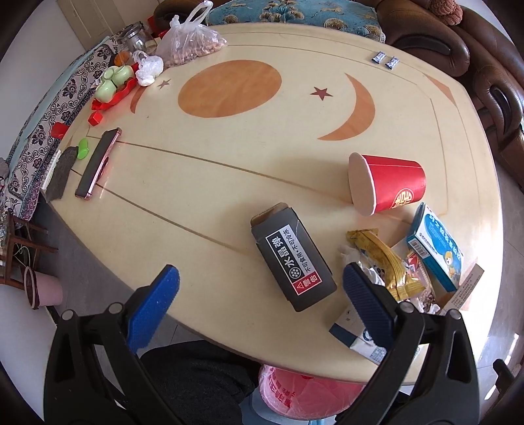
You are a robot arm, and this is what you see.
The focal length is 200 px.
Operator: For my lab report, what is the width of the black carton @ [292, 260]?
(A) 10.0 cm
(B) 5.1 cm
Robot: B
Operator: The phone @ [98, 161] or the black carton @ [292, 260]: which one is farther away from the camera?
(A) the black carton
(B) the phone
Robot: B
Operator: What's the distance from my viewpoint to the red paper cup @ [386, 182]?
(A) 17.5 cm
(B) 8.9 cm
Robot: A
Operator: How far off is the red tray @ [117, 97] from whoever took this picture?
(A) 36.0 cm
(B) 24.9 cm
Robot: A
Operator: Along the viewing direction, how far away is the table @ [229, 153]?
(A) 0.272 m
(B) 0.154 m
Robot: A
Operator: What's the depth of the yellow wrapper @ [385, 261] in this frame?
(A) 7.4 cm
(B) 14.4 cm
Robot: B
